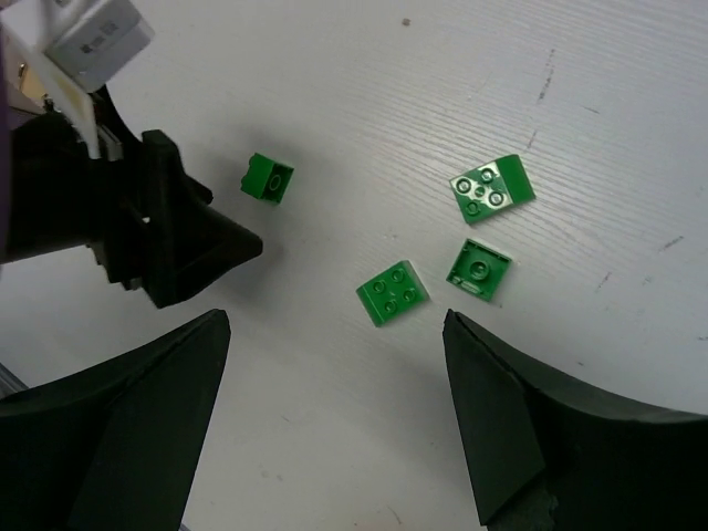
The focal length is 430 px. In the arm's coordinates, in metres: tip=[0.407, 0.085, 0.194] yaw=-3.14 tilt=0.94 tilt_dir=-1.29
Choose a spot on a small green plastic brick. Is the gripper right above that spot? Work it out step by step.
Small green plastic brick: pixel (396, 290)
Spot straight below the gripper: (431, 296)
Error right in the image ~ -0.022 m
Error up in the image ~ 0.004 m
Image right, in the arm's axes = (cos(yaw), sin(yaw)) = (cos(-3.14), sin(-3.14)) = (-1.000, -0.002)
Image up, in the arm's axes = (-sin(yaw), cos(yaw)) = (0.002, -1.000)
Move = error right * image right + error up * image up = -0.022 * (-1.000, -0.002) + 0.004 * (0.002, -1.000) = (0.022, -0.004) m
Target = tip + move = (0.407, 0.085) + (0.022, -0.004) = (0.429, 0.081) m
Distance to move = sqrt(0.022**2 + (-0.004)**2) = 0.022 m
Lined up (within 0.02 m)? 0.022 >= 0.02, so no
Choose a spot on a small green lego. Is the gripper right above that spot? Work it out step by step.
Small green lego: pixel (478, 271)
Spot straight below the gripper: (431, 296)
Error right in the image ~ 0.033 m
Error up in the image ~ 0.018 m
Image right, in the arm's axes = (cos(yaw), sin(yaw)) = (cos(-3.14), sin(-3.14)) = (-1.000, -0.002)
Image up, in the arm's axes = (-sin(yaw), cos(yaw)) = (0.002, -1.000)
Move = error right * image right + error up * image up = 0.033 * (-1.000, -0.002) + 0.018 * (0.002, -1.000) = (-0.033, -0.018) m
Target = tip + move = (0.407, 0.085) + (-0.033, -0.018) = (0.374, 0.067) m
Distance to move = sqrt((-0.033)**2 + (-0.018)**2) = 0.038 m
Lined up (within 0.02 m)? 0.038 >= 0.02, so no
